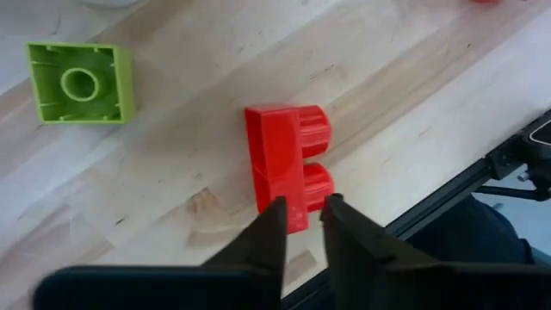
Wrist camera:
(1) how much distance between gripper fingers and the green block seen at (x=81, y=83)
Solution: 10.8 centimeters
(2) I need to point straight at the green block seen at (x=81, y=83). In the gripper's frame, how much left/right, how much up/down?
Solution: Left 9.5 centimeters / up 4.5 centimeters
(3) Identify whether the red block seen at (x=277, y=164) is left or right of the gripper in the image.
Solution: Left
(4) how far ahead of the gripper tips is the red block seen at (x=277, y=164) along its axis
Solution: 2.3 centimeters
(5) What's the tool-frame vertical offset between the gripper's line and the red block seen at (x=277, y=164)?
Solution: Up 0.9 centimeters
